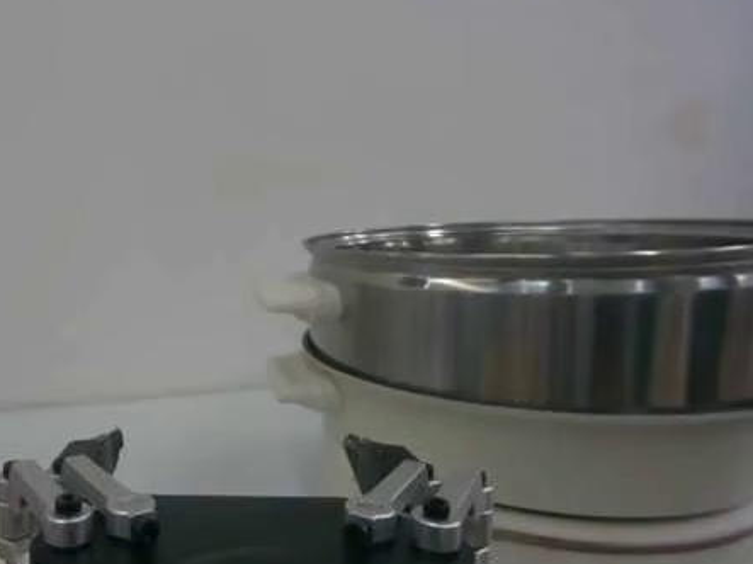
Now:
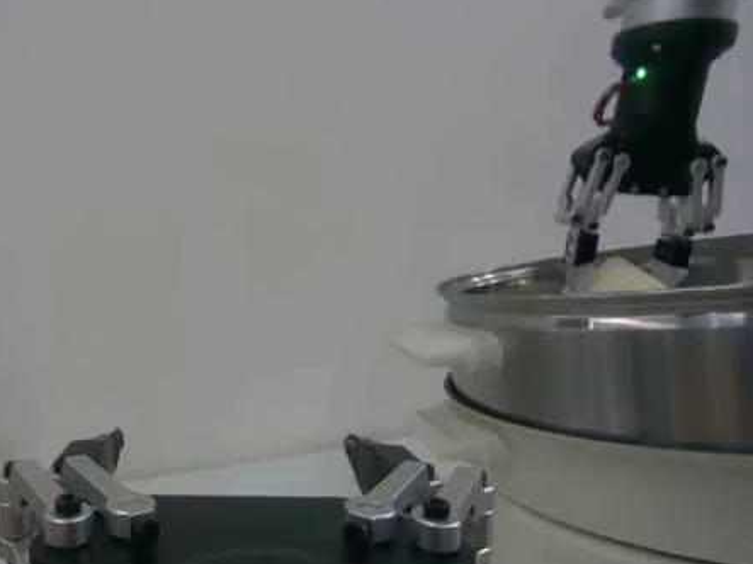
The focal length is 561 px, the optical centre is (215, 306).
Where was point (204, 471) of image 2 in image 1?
[94, 406]
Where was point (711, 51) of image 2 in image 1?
moved
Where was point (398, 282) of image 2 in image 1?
[302, 237]
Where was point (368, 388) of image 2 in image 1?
[263, 338]
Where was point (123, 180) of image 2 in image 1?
[29, 100]
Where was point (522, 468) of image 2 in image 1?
[358, 416]
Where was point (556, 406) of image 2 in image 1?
[390, 360]
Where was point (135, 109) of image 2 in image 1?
[46, 24]
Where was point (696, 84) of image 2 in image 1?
moved
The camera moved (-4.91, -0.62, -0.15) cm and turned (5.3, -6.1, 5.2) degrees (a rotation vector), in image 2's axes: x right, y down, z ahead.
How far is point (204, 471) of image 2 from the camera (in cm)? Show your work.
Match in image 1: (94, 406)
Lens distortion: small
With the camera's turn undone = (94, 406) rotated by (-5.3, 6.1, -5.2) degrees = (165, 466)
Disparity in x = 165 - 204 = -39 px
Pixels from centre = 165 - 215 = -50 px
Depth = (focal length * move right - pixels from centre * move ahead) / disparity = (561 * (-4.91) - (-50) * (-0.15)) / (-39) = (-2754.51 - 7.5) / (-39) = -2762.01 / (-39) = 70.8 cm
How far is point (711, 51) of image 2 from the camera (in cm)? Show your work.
Match in image 1: it moved, so can't triangulate
Depth by eye ≈ 34.5 cm
